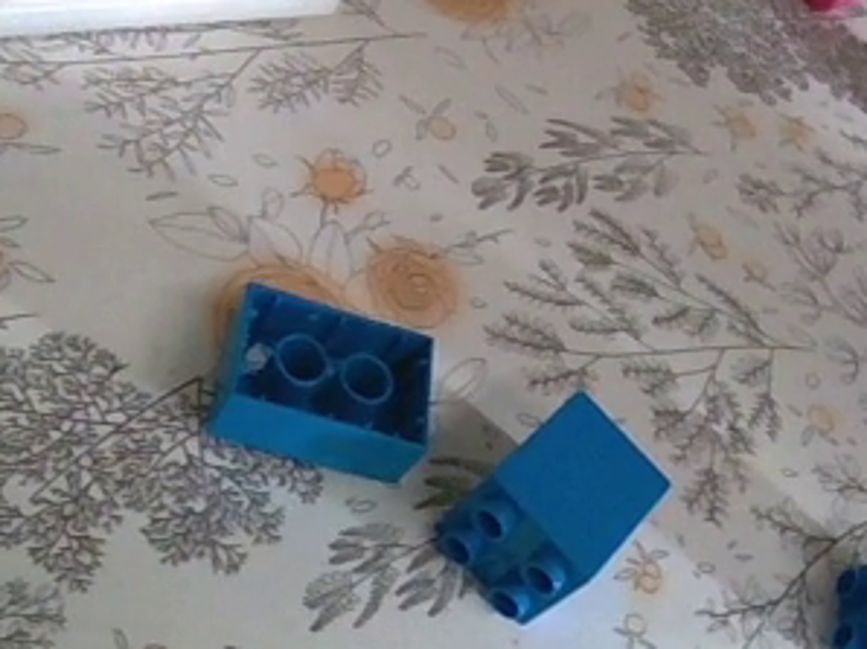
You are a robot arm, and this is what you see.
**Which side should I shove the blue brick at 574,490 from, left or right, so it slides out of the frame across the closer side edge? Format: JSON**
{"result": "left"}

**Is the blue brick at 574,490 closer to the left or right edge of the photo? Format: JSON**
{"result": "right"}

